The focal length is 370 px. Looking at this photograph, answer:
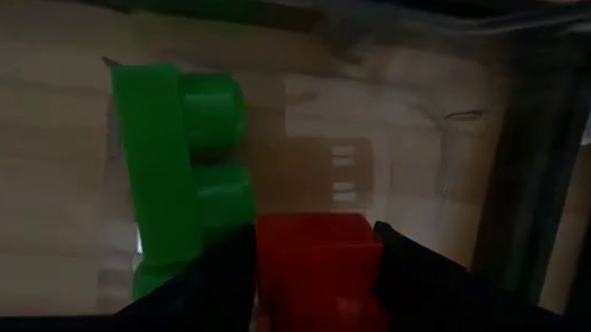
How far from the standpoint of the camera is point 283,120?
0.490 ft

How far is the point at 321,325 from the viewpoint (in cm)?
8.2

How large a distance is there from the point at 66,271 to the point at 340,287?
0.12m

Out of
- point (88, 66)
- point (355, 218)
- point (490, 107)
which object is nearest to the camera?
point (355, 218)

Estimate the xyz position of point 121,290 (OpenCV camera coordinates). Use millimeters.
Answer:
(-75, 54, 152)

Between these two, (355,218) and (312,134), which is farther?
(312,134)

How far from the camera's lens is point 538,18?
141 mm

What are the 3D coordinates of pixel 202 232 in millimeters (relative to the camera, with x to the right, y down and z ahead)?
(-31, 22, 119)

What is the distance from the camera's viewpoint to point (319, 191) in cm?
15.6

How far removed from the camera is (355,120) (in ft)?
0.50

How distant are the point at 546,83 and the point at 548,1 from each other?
0.03m

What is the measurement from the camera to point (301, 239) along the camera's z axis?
88 mm

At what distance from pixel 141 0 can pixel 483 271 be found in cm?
18.0

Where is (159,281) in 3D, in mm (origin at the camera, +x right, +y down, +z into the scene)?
(-44, 38, 116)

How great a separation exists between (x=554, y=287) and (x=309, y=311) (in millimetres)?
145

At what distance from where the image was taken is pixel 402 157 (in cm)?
15.8

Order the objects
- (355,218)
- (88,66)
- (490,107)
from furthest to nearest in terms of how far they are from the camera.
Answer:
(490,107)
(88,66)
(355,218)

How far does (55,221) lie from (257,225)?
0.10 meters

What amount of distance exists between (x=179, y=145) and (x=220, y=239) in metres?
0.03

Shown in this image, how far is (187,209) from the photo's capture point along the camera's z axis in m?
0.12

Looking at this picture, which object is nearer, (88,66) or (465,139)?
(88,66)

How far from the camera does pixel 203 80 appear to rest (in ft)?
0.39

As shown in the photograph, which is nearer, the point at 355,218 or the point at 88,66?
the point at 355,218
